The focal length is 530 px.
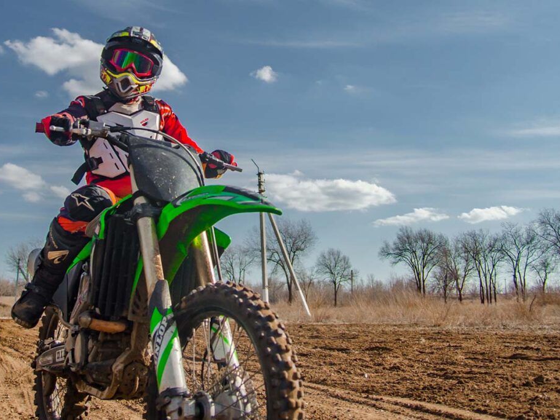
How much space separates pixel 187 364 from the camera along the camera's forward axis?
117 inches

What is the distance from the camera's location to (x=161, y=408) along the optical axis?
2439mm

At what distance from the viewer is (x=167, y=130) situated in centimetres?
439

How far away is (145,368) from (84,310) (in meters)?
0.55

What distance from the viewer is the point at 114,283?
3.05m

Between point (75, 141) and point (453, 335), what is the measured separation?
959 cm

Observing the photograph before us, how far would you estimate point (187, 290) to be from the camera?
3.24 m

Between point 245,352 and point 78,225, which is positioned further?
point 78,225

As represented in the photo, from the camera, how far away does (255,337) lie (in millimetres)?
2357

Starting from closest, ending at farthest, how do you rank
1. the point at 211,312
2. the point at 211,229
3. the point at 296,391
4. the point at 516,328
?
the point at 296,391
the point at 211,312
the point at 211,229
the point at 516,328

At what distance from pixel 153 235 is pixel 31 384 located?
16.3 feet

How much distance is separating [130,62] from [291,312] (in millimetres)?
20761

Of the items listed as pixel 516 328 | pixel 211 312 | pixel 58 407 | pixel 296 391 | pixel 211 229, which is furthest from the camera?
pixel 516 328

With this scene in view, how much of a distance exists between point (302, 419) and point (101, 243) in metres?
1.61

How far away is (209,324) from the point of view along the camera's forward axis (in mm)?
2810

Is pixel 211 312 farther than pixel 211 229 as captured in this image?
No

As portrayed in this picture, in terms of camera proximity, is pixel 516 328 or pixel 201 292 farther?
pixel 516 328

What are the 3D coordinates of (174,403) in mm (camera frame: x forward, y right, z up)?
(2370, -477, -875)

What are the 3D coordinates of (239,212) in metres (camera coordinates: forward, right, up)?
(2.59, -0.20, -0.01)

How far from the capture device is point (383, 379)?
642 cm

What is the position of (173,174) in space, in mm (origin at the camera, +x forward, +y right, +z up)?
(3088, -632, 207)

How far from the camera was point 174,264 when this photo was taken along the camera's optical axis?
2.99 metres

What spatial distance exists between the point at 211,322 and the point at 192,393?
1.21 feet
